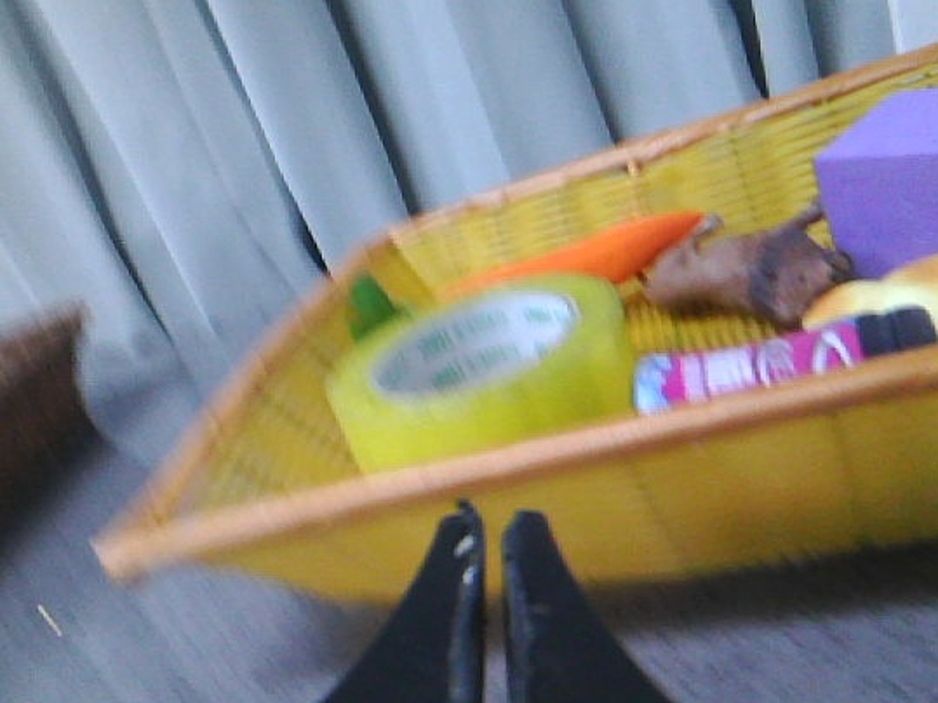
The Euclidean distance from the gripper fingertips to the tape is 0.241 m.
To center the purple block on the tool axis, the gripper moves 0.163 m to the right and 0.021 m up.
Relative to my fingers, the yellow basket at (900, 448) is on my right.
The arm's lateral step to align the jaws with the orange carrot toy is 0.067 m to the right.
